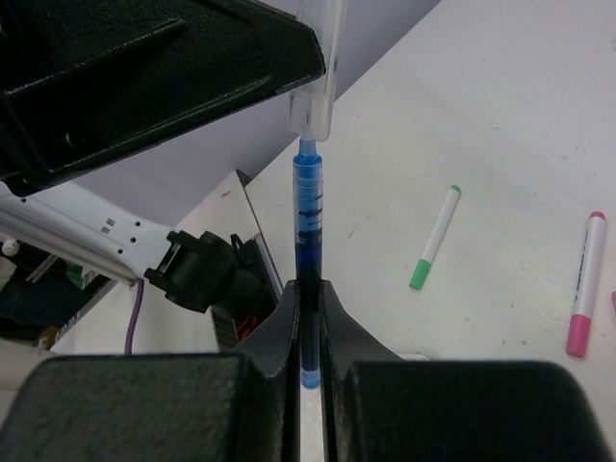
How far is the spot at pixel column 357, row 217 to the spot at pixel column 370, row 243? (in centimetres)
4.9

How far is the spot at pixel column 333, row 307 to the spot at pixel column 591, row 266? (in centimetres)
28.1

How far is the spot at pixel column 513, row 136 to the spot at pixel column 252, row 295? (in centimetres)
35.6

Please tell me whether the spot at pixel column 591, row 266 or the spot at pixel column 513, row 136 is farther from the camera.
spot at pixel column 513, row 136

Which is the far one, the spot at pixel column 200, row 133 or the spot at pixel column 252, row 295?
spot at pixel column 200, row 133

